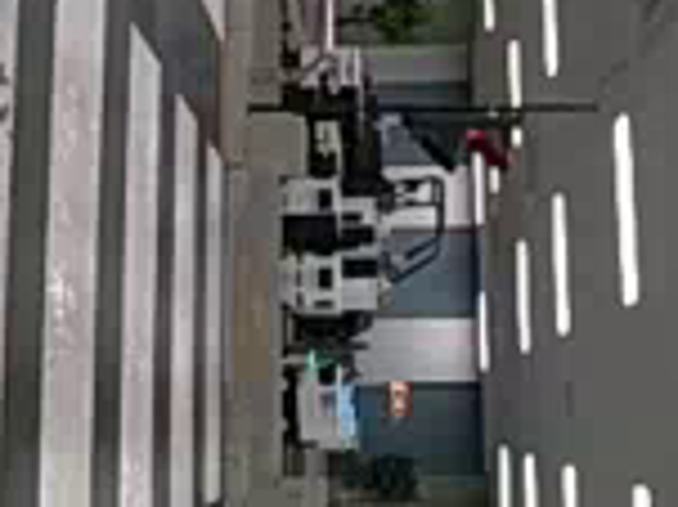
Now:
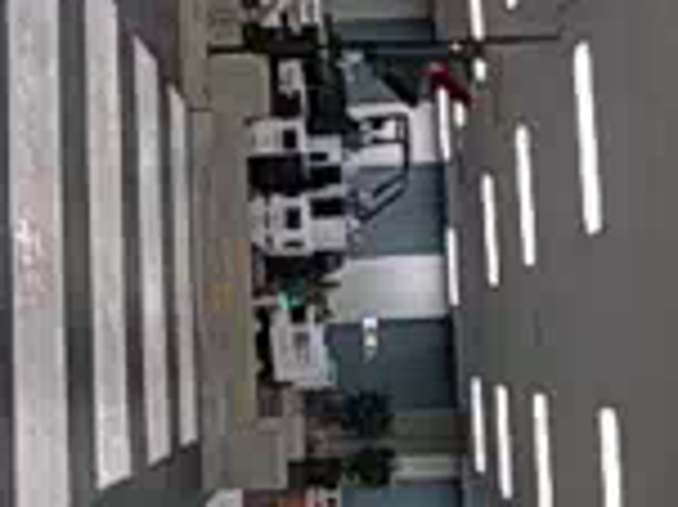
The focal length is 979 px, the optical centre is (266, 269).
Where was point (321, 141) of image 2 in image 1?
[355, 201]
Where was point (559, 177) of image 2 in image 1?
[595, 246]
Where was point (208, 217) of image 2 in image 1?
[240, 274]
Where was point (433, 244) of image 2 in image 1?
[464, 308]
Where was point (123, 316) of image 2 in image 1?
[151, 371]
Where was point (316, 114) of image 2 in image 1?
[351, 174]
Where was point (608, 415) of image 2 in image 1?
[642, 493]
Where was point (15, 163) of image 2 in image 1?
[53, 216]
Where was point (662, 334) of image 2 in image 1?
out of view
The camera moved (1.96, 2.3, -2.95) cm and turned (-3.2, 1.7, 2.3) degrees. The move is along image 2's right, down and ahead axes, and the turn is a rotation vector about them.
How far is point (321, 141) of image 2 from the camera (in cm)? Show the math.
Match in image 1: (355, 201)
Lens distortion: small
Without the rotation = (355, 201) rotated by (3.2, -1.7, -2.3) degrees = (322, 143)
Shift in y = 143 - 141 = 2 px, too small to triangulate
Estimated depth ≈ 1014.9 cm
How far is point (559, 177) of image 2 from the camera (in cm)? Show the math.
Match in image 1: (595, 246)
Lens distortion: small
Without the rotation = (595, 246) rotated by (3.2, -1.7, -2.3) degrees = (562, 179)
Shift in x = 562 - 559 = 3 px, too small to triangulate
Estimated depth ≈ 735.2 cm
